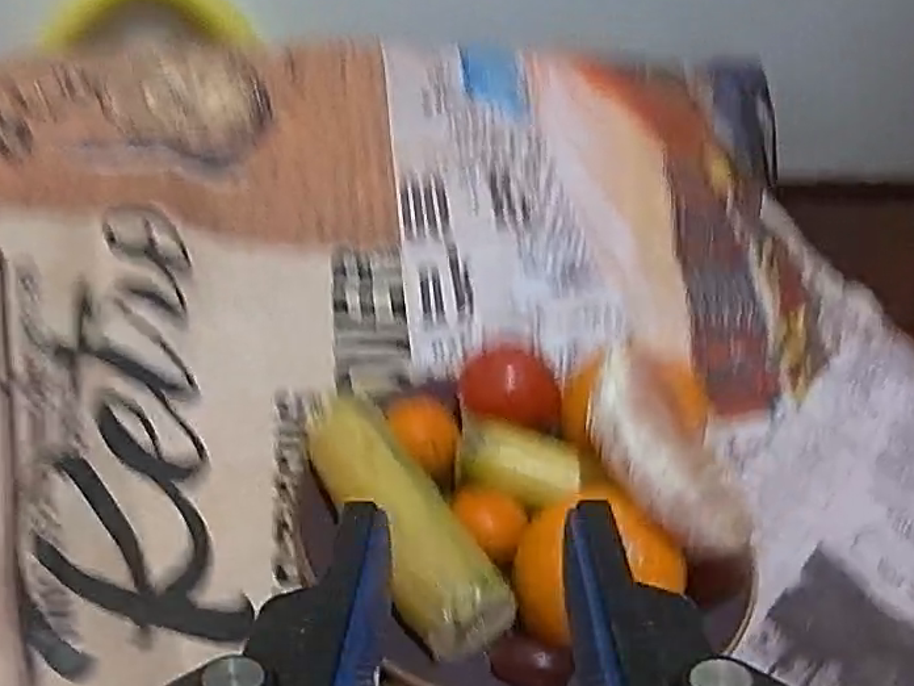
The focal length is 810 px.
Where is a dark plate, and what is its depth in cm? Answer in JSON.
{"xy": [725, 614], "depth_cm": 29.8}
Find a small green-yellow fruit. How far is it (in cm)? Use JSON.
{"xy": [519, 460], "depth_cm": 32.8}
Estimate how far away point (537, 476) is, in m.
0.325
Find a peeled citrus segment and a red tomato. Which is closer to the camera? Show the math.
Peeled citrus segment: at (665, 454), depth ≈ 27.9 cm
Red tomato: at (508, 385), depth ≈ 35.6 cm
Depths: 27.9 < 35.6
Answer: peeled citrus segment
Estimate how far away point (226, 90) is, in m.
0.569
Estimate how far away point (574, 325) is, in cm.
45.6
